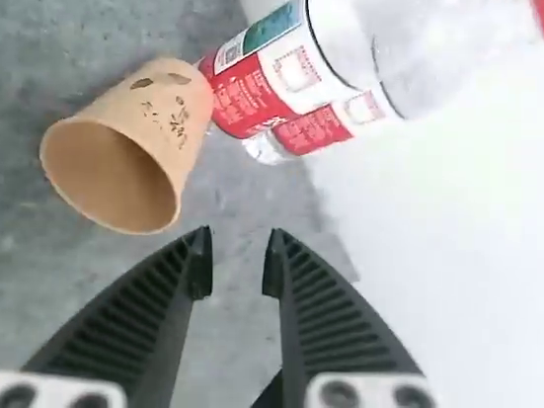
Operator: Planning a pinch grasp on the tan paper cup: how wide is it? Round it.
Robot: Looks like 0.07 metres.
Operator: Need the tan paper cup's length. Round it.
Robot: My estimate is 0.10 metres.
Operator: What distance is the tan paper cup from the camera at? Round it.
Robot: 0.26 metres.
